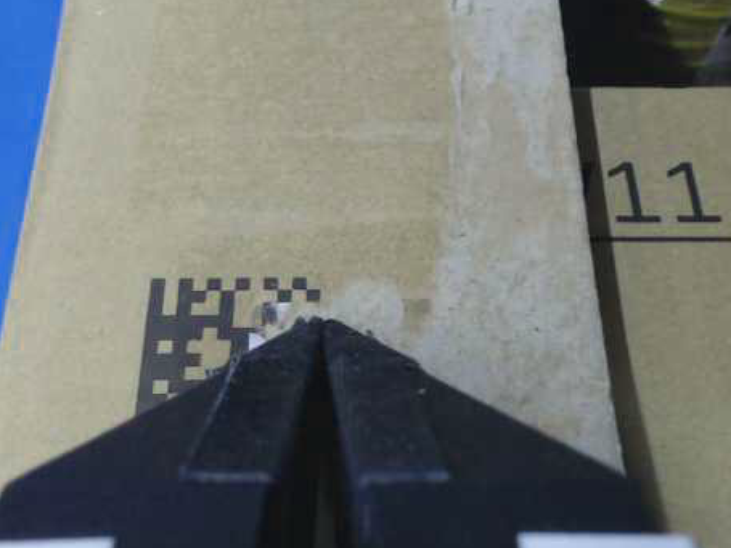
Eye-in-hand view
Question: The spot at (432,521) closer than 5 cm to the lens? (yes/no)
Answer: No.

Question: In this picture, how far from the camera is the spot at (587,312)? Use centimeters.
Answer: 16.3 cm.

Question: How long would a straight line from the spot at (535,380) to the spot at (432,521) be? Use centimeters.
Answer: 7.2 cm.

